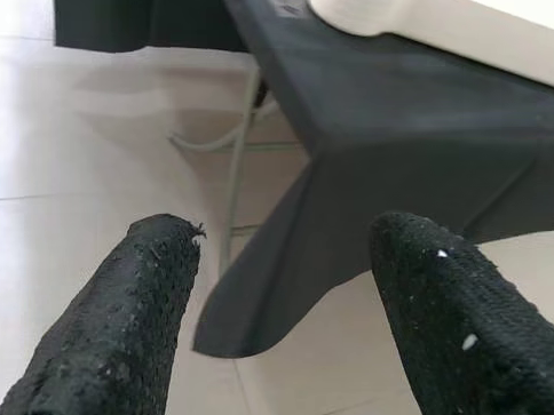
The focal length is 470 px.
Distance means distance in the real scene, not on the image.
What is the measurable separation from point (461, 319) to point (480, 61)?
0.312 metres

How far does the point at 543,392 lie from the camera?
5.7 cm

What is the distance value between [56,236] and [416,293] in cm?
94.0

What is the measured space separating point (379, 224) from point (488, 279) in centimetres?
3.0

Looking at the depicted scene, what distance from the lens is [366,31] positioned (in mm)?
295

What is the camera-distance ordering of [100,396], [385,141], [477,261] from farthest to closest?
[385,141], [477,261], [100,396]

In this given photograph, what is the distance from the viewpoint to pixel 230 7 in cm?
30.6

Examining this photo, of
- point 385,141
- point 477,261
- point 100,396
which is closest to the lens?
point 100,396

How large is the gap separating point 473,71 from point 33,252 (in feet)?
2.710

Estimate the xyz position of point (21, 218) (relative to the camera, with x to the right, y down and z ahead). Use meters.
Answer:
(-0.507, 0.023, 0.892)

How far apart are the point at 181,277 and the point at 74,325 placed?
0.088ft

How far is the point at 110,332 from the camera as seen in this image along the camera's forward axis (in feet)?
0.195

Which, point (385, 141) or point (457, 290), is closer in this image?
point (457, 290)

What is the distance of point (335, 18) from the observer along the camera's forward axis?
0.945 ft

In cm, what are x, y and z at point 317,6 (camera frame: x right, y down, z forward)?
(2.5, -12.7, 29.1)

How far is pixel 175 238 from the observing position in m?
0.087

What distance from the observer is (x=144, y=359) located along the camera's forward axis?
6.3cm

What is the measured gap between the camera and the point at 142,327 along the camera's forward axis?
0.063 m

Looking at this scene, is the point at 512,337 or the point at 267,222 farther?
the point at 267,222

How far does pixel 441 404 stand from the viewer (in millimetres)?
70

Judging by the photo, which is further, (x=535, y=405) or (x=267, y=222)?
(x=267, y=222)

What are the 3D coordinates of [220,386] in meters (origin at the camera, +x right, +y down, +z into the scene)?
(-0.106, 0.333, 0.869)
